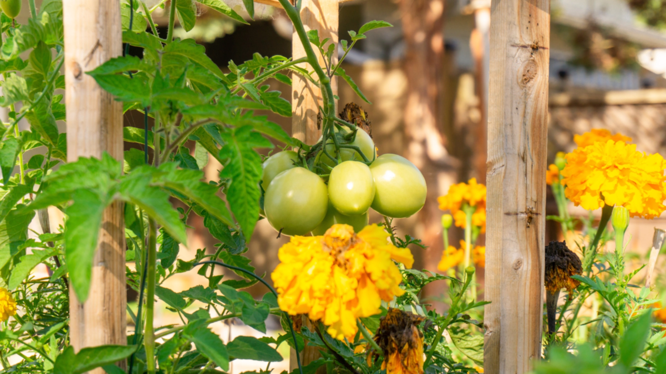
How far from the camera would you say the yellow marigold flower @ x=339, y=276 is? 34.5 centimeters
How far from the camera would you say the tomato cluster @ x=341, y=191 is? 39.4 centimeters
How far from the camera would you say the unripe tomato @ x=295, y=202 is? 39.3 centimeters
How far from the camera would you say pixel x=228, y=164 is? 29.9 centimeters
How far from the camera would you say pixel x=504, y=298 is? 44.8 centimeters
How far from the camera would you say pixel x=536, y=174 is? 45.4 centimeters
